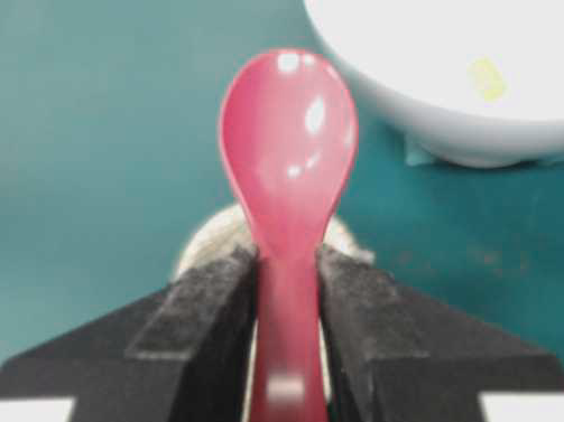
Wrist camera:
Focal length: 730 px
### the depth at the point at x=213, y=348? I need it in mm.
Around 105 mm

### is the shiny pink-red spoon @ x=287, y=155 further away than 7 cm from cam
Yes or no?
Yes

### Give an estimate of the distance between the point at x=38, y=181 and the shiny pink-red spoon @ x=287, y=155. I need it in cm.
Around 17.0 cm

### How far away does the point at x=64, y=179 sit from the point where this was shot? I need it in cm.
Around 30.8 cm

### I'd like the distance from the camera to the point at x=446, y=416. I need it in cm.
Around 7.7 cm

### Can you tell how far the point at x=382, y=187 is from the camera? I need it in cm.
Around 29.7 cm

